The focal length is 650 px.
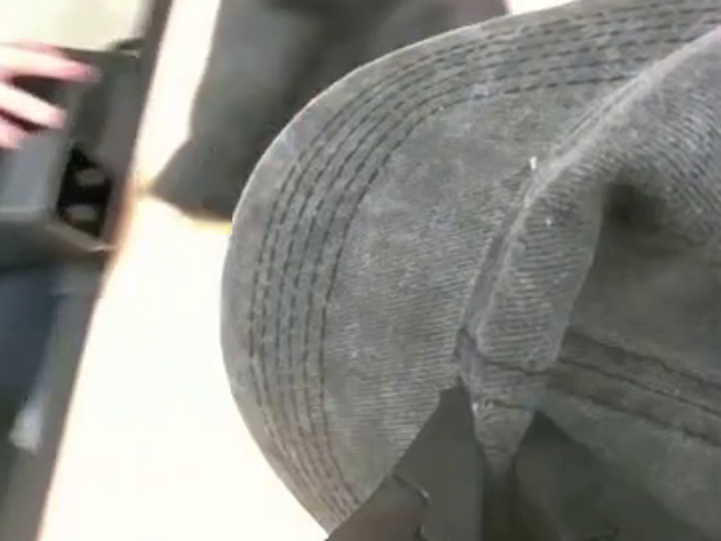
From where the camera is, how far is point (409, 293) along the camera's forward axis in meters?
0.118

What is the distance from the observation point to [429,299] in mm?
117

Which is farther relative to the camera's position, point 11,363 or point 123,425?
point 11,363

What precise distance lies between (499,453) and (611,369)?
5.7 cm

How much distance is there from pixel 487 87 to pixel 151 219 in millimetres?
259

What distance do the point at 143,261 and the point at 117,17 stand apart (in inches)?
6.31

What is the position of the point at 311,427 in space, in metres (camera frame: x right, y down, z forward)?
(-0.009, 0.031, 0.129)

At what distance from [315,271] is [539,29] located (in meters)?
0.061

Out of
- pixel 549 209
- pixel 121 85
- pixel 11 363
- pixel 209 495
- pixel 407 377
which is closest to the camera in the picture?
pixel 549 209

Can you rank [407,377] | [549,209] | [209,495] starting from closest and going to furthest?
[549,209], [407,377], [209,495]

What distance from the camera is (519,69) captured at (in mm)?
119

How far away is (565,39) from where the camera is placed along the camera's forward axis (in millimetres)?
117

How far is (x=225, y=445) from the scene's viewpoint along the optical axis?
296 mm

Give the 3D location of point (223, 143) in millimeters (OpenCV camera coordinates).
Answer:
(-58, -55, 292)

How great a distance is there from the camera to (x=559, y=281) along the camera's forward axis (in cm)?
9.6

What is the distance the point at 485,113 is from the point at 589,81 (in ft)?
0.063

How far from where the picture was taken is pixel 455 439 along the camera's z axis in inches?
3.25

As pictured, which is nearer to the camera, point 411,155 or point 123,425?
point 411,155

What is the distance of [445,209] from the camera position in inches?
4.63

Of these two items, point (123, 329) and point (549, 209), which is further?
point (123, 329)

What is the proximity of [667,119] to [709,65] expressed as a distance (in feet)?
0.039

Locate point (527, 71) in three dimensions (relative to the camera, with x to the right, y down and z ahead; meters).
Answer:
(0.031, -0.036, 0.118)

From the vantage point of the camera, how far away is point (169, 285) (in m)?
0.329
